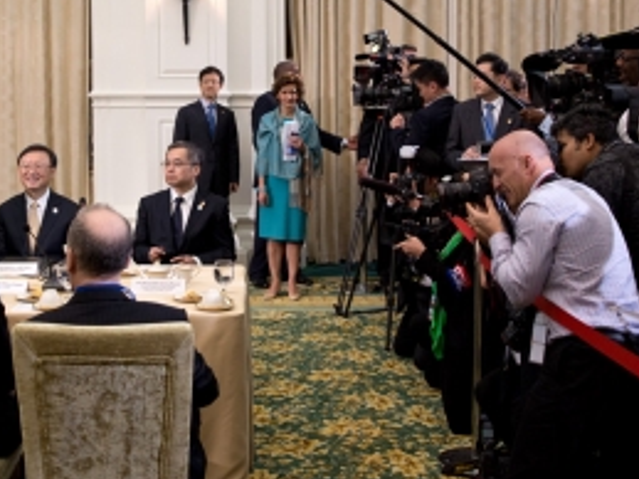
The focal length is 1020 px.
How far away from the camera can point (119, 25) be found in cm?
725

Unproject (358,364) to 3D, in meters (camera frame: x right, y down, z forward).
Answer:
(0.19, 0.61, 5.22)

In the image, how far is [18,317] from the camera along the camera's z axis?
3280 millimetres

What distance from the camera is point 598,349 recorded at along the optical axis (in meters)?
2.74

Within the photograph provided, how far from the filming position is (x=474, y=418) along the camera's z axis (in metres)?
4.17

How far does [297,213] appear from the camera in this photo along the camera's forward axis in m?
6.79

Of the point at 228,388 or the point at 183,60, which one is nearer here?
the point at 228,388

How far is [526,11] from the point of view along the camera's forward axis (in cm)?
782

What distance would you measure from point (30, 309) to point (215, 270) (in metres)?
0.78

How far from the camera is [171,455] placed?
8.29ft

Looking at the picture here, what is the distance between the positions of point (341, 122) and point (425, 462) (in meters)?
4.25

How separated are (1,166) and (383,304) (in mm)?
3204

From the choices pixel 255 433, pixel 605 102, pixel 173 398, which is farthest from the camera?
pixel 255 433

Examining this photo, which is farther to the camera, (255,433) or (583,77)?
(255,433)

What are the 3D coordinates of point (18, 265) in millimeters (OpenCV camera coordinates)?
(-1230, 109, 4099)

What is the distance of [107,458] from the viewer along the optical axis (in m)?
2.50

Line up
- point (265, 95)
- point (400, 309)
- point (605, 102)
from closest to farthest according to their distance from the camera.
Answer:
point (605, 102)
point (400, 309)
point (265, 95)

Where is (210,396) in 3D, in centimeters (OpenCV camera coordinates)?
(-29, 41, 275)

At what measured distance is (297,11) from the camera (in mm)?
7631

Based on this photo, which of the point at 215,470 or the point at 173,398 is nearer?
the point at 173,398

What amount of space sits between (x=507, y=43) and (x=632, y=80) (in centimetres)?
476

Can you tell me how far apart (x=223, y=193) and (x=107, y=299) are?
4516 millimetres

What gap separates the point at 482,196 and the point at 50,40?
537 cm
